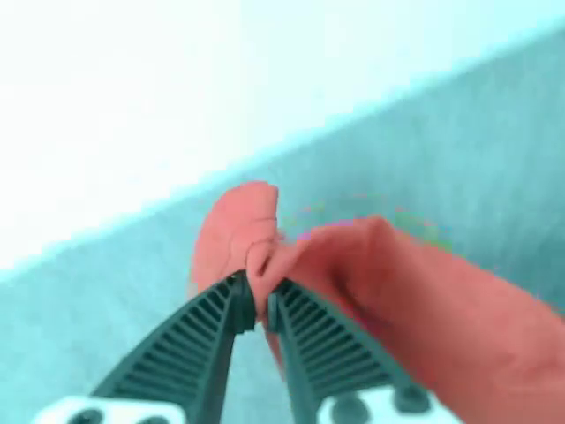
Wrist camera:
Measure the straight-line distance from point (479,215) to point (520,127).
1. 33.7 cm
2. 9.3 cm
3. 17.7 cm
2
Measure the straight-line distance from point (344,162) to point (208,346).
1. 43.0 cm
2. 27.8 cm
2
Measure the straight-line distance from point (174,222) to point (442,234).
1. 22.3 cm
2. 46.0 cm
1
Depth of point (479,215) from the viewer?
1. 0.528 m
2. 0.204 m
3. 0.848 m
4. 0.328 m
4
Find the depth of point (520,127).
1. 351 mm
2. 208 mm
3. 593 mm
1
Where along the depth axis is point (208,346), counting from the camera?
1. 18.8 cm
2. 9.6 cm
2
